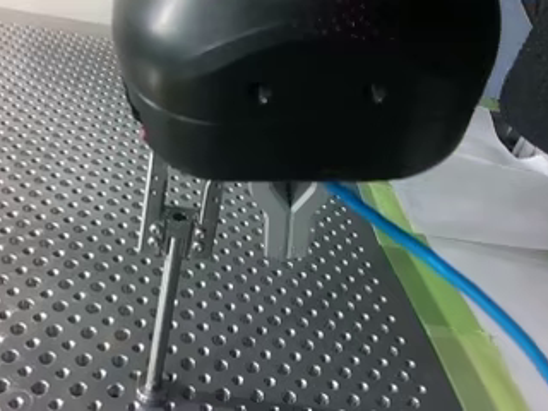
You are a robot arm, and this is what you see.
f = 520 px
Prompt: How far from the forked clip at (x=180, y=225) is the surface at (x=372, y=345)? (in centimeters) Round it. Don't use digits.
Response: twenty centimetres

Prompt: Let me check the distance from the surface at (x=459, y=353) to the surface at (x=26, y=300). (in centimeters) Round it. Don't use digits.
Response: thirty centimetres

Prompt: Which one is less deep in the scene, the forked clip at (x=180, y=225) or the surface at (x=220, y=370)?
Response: the forked clip at (x=180, y=225)

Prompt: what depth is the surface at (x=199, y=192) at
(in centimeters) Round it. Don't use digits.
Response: forty-seven centimetres

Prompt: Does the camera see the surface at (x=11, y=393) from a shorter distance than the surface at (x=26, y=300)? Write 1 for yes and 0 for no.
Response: 1

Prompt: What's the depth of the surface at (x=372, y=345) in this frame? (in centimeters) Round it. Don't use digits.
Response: thirty-six centimetres

